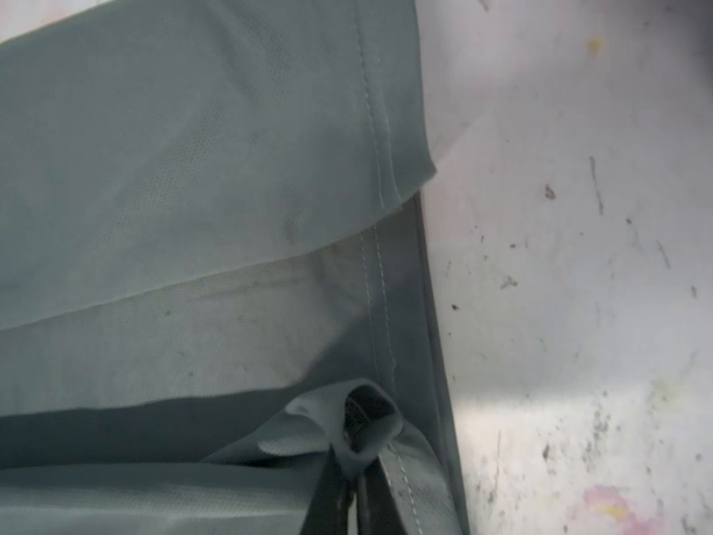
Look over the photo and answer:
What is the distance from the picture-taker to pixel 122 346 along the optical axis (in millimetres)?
124

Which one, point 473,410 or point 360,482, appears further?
point 473,410

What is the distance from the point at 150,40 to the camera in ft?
0.39

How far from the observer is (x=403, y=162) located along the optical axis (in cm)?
11.2

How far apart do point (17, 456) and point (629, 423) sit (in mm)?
259

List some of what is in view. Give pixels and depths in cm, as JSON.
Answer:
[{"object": "grey t-shirt", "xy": [145, 138], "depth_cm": 11.9}]

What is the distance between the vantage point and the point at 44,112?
0.12 meters

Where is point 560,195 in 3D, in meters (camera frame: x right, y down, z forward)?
(0.071, -0.024, 0.109)

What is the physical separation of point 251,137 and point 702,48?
154 millimetres

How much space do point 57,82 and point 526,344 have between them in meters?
0.21

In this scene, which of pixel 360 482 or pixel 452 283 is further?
pixel 452 283

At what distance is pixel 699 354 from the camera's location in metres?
0.11

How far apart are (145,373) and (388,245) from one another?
11.4cm

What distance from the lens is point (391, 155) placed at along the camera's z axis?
0.11 metres

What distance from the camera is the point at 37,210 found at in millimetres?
123

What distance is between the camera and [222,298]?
4.69 inches

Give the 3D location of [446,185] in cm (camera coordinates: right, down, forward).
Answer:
(3.3, -2.8, 11.2)

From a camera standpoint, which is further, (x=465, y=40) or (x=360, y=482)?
(x=465, y=40)
